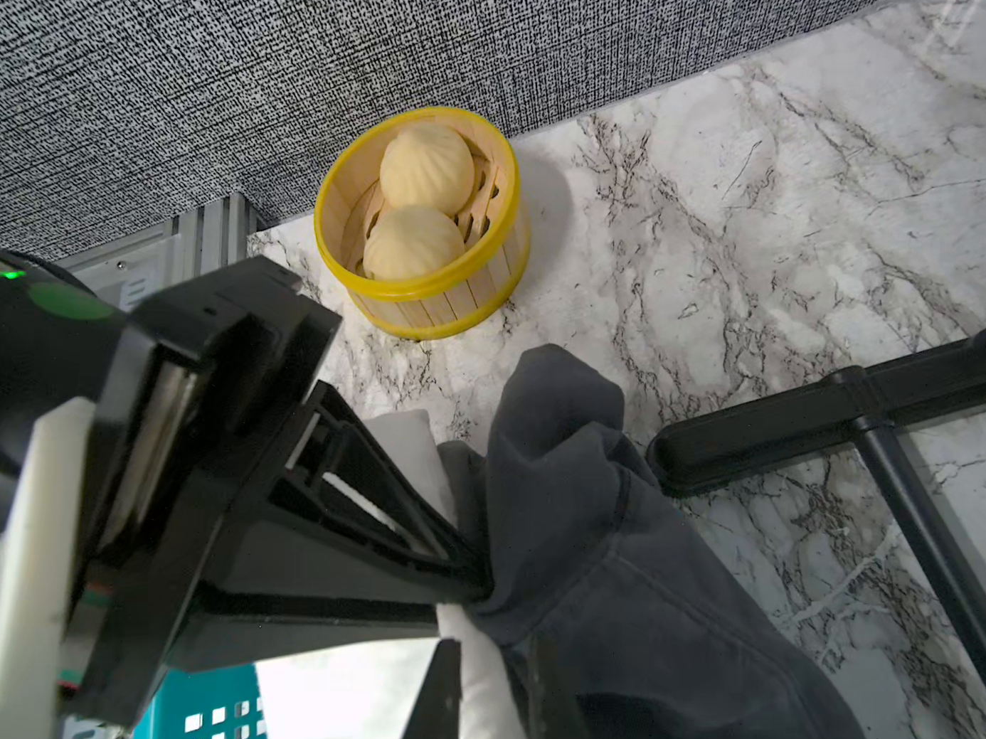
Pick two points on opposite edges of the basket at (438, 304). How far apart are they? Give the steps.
Real size: about 17.5 cm
Opposite edges: (366, 133), (495, 310)
Size in the image = sqrt((495 - 366)^2 + (310 - 133)^2) = 219 px
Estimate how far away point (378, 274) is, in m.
0.338
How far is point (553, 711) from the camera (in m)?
0.073
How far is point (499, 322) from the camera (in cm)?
37.6
